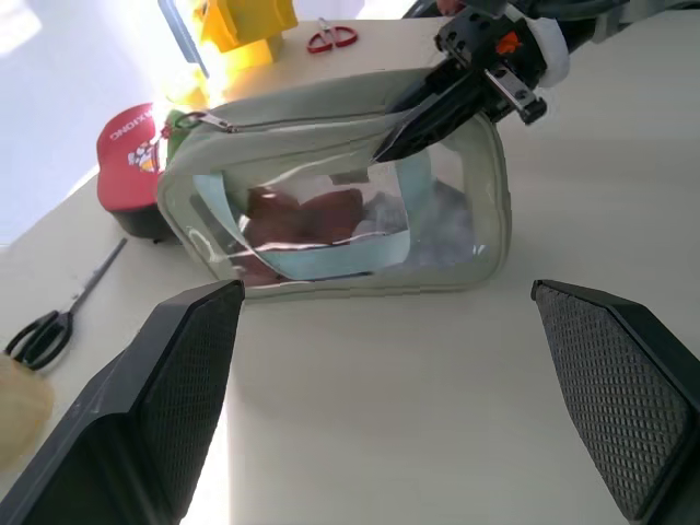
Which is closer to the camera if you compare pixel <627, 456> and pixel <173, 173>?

Pretty sure it's pixel <627, 456>.

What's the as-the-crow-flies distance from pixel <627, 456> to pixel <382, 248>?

My estimate is 260 millimetres.

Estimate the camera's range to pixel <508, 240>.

310 millimetres.

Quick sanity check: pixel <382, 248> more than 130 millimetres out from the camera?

Yes.

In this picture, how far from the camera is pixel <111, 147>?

Estimated at 513 millimetres.

